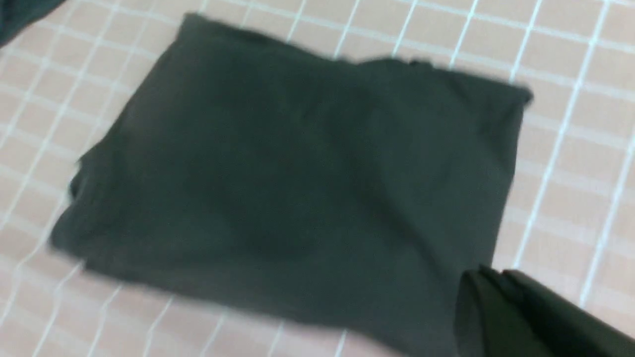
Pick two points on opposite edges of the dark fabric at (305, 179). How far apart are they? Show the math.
Physical span: about 33.6 cm
Edges: (110, 128), (497, 230)
Span in pixels = sqrt((497 - 110)^2 + (230 - 128)^2) = 400 px
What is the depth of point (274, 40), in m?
0.38
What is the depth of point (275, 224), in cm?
32.9
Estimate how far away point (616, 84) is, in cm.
33.0
